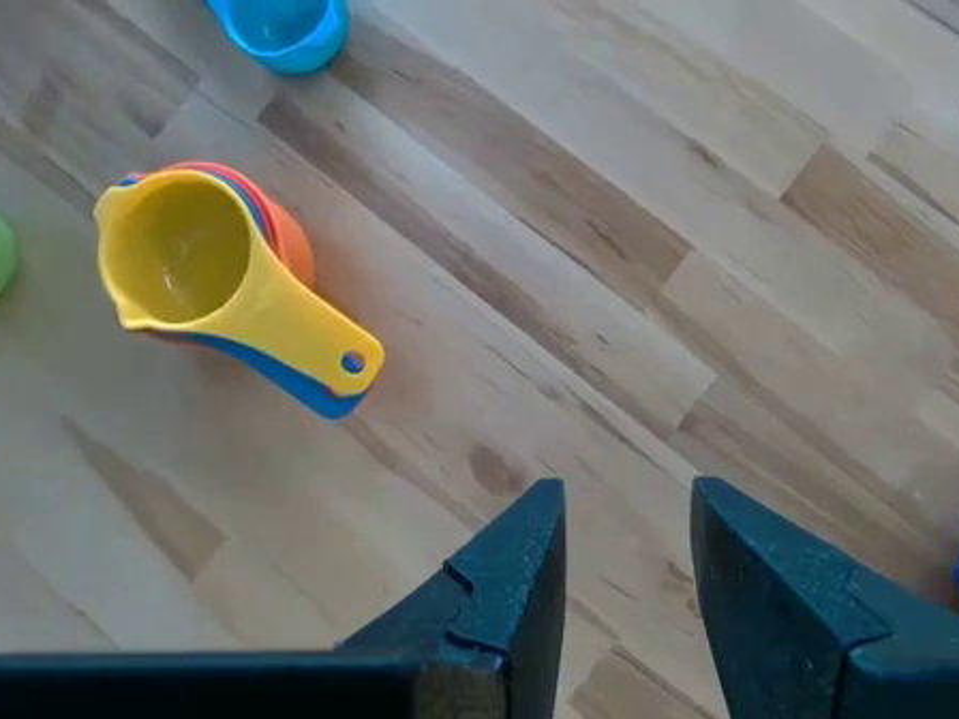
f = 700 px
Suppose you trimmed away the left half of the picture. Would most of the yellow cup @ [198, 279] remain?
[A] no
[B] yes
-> [A] no
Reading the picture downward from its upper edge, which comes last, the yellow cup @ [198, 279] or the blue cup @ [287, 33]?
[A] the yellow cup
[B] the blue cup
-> [A] the yellow cup
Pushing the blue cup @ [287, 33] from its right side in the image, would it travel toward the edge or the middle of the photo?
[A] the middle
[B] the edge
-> [B] the edge
